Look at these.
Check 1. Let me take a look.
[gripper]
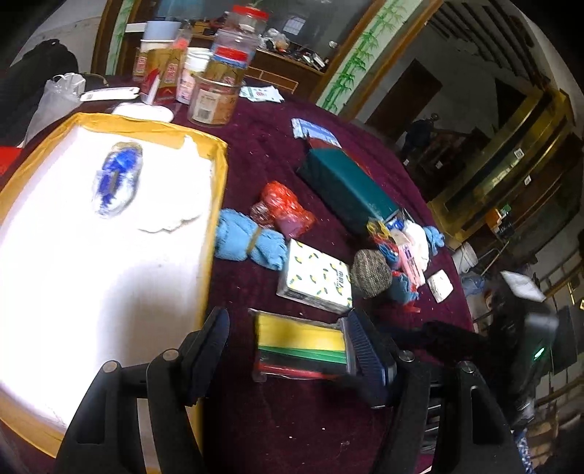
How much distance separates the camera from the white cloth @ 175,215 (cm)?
From the viewpoint of this photo, the white cloth @ 175,215 is 18.0 cm away.

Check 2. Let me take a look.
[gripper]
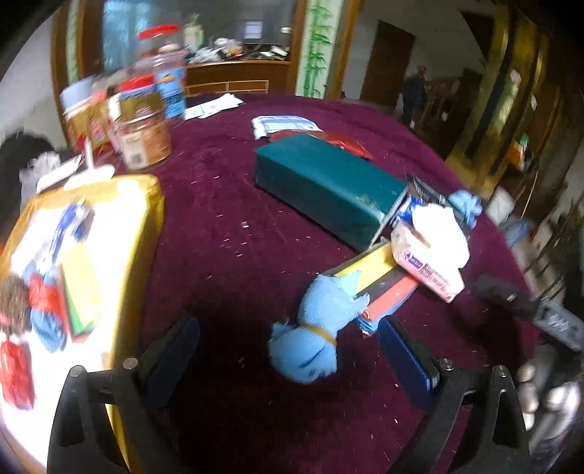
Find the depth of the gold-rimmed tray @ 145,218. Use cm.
The distance between the lens and the gold-rimmed tray @ 145,218 is 15.5 cm.

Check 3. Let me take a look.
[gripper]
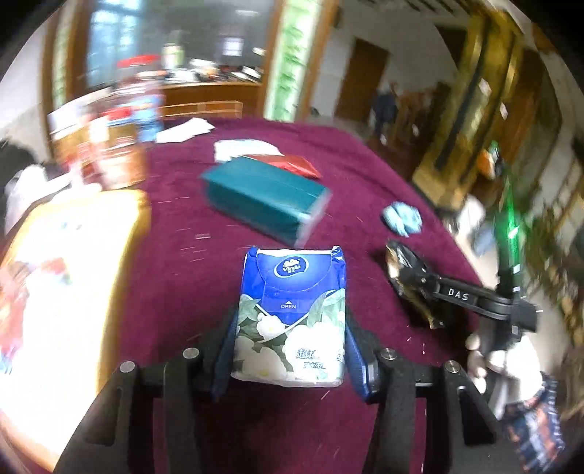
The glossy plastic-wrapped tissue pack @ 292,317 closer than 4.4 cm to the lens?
Nope

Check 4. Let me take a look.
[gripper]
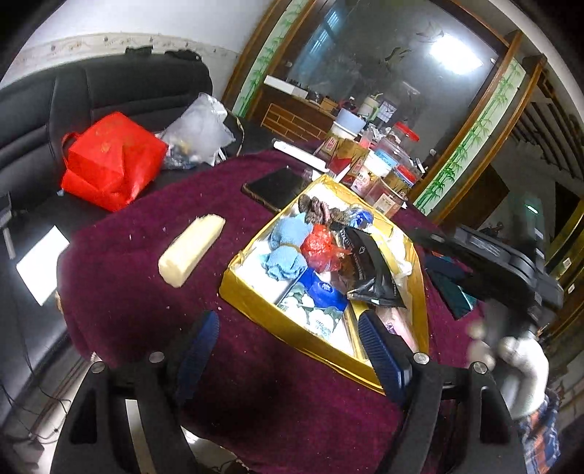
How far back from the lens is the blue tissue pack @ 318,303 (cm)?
The depth of the blue tissue pack @ 318,303 is 19.5 cm.

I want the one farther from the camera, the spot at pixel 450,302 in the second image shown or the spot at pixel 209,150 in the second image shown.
Out of the spot at pixel 450,302 in the second image shown and the spot at pixel 209,150 in the second image shown, the one further from the camera is the spot at pixel 209,150 in the second image shown.

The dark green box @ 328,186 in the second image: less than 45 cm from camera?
Yep

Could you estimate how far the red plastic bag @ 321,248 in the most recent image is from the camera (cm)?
By my estimate, the red plastic bag @ 321,248 in the most recent image is 24.5 cm from the camera.

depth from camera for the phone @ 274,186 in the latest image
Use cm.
From where the picture was taken, the phone @ 274,186 in the latest image is about 34.7 cm away.

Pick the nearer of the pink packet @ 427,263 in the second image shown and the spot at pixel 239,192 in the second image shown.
Between the pink packet @ 427,263 in the second image shown and the spot at pixel 239,192 in the second image shown, the lens is nearest to the pink packet @ 427,263 in the second image shown.

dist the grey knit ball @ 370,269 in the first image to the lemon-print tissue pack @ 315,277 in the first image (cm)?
Between the grey knit ball @ 370,269 in the first image and the lemon-print tissue pack @ 315,277 in the first image, the distance is 5.6 cm.

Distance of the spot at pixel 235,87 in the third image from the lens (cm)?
By my estimate, the spot at pixel 235,87 in the third image is 90.6 cm from the camera.

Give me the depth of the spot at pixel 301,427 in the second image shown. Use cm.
Seen from the camera, the spot at pixel 301,427 in the second image shown lies at a depth of 11.2 cm.

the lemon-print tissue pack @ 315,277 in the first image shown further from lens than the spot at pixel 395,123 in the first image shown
Nope

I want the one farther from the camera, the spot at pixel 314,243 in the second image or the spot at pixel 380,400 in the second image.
Of the spot at pixel 314,243 in the second image and the spot at pixel 380,400 in the second image, the more distant from the viewpoint is the spot at pixel 314,243 in the second image.

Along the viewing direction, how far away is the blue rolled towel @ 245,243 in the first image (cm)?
The blue rolled towel @ 245,243 in the first image sits 18.7 cm from the camera.

